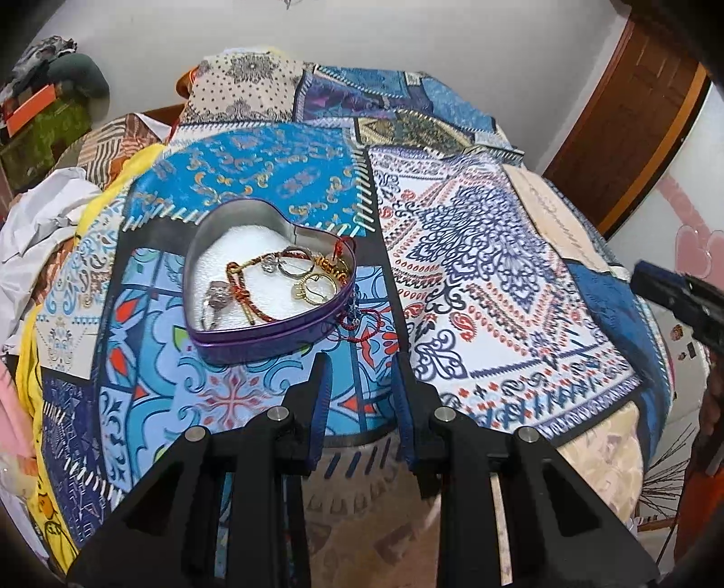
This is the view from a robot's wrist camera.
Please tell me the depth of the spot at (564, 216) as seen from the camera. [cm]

31.6 centimetres

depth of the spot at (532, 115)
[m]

1.383 metres

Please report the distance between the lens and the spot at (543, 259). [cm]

19.5 centimetres

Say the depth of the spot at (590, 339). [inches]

5.9 inches

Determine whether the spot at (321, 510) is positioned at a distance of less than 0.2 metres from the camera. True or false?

True

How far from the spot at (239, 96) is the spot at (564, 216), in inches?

22.9 inches

